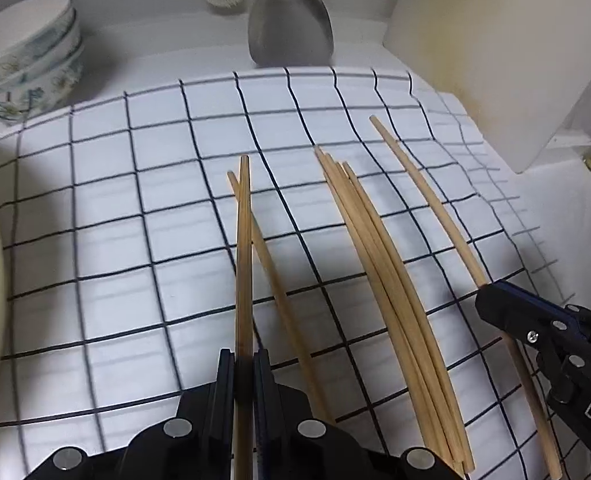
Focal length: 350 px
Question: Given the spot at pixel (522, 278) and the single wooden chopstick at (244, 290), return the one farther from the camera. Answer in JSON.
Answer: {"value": "spot at pixel (522, 278)"}

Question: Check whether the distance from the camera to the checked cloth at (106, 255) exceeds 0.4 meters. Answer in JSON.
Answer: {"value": false}

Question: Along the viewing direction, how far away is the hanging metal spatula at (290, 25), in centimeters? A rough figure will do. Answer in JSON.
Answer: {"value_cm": 29}

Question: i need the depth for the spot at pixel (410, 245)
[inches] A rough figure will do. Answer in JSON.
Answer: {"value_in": 10}

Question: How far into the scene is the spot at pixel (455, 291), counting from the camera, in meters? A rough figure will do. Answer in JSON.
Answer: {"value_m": 0.23}

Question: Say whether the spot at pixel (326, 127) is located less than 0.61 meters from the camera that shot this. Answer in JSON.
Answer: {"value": true}

